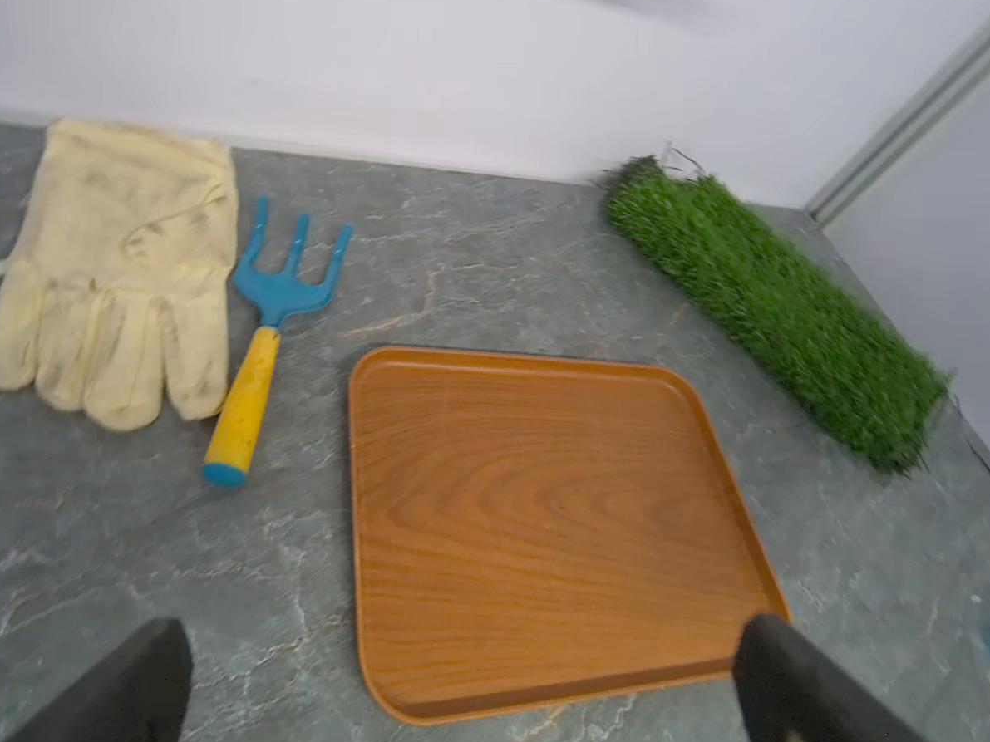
1. With x set to the cream work glove's center column, would img[:, x:] contain the yellow handle's center?
(A) no (B) yes
(B) yes
2. Pulling the yellow handle to centre it in the picture: is the trailing edge its right or left side?
(A) left (B) right
(A) left
3. Between the cream work glove and the image centre, which has the larger pixel x-coordinate, the centre or the object?
(A) the centre (B) the object
(A) the centre
